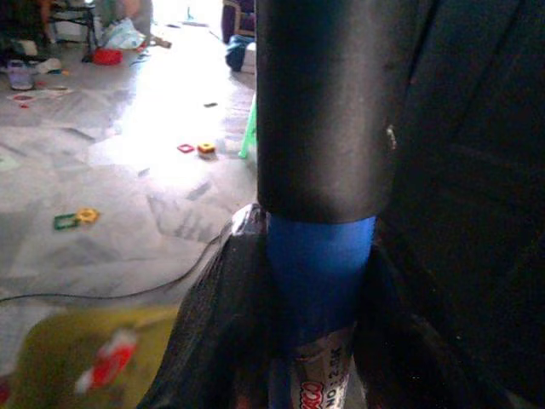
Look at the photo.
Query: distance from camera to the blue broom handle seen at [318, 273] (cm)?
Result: Its depth is about 6.6cm.
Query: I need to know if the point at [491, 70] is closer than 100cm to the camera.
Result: yes
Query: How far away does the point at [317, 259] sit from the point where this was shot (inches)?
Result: 2.6in or so.
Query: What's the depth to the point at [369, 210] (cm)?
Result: Its depth is about 6.4cm.
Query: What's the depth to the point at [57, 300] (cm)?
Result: I'd estimate 94.0cm.
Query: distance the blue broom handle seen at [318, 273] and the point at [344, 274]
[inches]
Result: The distance is about 0.2in.
